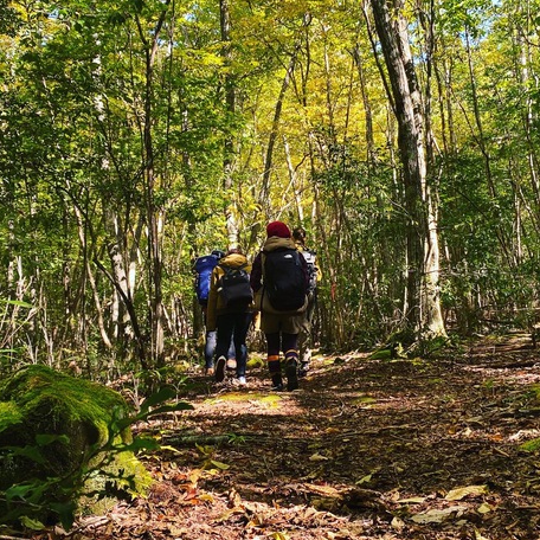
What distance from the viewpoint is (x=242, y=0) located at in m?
13.3

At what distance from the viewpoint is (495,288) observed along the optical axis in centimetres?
873

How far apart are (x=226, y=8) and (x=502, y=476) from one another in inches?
550

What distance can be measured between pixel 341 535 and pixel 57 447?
1507 millimetres

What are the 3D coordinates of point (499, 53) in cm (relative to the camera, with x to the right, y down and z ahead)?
(904, -853, 2090)

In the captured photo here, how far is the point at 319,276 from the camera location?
9013 millimetres

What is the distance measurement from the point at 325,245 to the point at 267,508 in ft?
32.2

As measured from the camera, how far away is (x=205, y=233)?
1198 centimetres

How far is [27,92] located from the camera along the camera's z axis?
301 inches

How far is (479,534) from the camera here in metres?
2.41

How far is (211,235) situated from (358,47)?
655 cm

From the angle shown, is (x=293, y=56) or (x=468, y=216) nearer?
(x=468, y=216)

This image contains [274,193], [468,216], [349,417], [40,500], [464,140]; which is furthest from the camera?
[274,193]

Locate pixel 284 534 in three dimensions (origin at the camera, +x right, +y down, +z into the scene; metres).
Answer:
(0.07, 1.30, 2.63)

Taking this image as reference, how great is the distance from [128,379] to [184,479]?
5.04 metres

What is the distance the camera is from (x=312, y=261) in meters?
8.39

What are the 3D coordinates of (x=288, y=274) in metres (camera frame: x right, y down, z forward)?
(0.22, 0.05, 6.48)

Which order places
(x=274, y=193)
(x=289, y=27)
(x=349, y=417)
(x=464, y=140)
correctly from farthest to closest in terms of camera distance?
(x=274, y=193)
(x=464, y=140)
(x=289, y=27)
(x=349, y=417)

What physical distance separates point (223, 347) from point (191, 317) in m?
14.5

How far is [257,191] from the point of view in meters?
21.5

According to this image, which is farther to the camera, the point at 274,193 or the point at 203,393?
the point at 274,193

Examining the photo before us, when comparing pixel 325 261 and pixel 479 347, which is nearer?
pixel 479 347

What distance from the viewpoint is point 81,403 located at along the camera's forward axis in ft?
10.5
